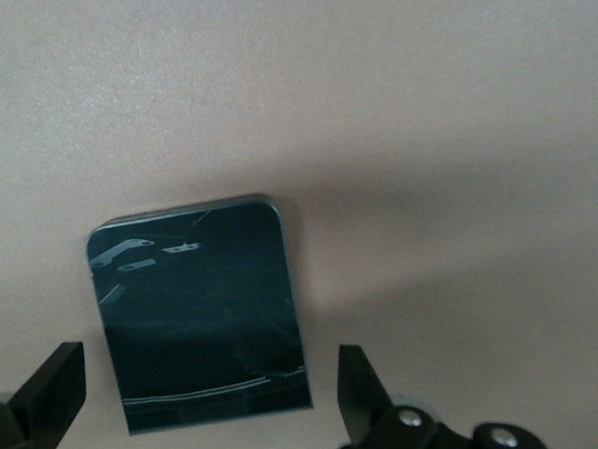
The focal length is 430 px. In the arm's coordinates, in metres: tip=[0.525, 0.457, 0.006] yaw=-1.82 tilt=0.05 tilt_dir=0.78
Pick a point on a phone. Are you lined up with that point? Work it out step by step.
Phone: pixel (199, 313)
Going straight down, the gripper lands at: (215, 355)
Gap right in the picture ≈ -0.005 m
Gap up in the picture ≈ 0.017 m
Picture right, in the arm's axes = (cos(yaw), sin(yaw)) = (cos(-1.82), sin(-1.82)) = (-0.247, -0.969)
Picture up, in the arm's axes = (-sin(yaw), cos(yaw)) = (0.969, -0.247)
Move = gap right * picture right + gap up * picture up = -0.005 * (-0.247, -0.969) + 0.017 * (0.969, -0.247) = (0.018, 0.001) m
New position = tip + move = (0.525, 0.457) + (0.018, 0.001) = (0.543, 0.458) m
Length of the move = sqrt(0.018^2 + 0.001^2) = 0.018 m
Lined up (within 0.02 m)? 0.018 < 0.02, so yes
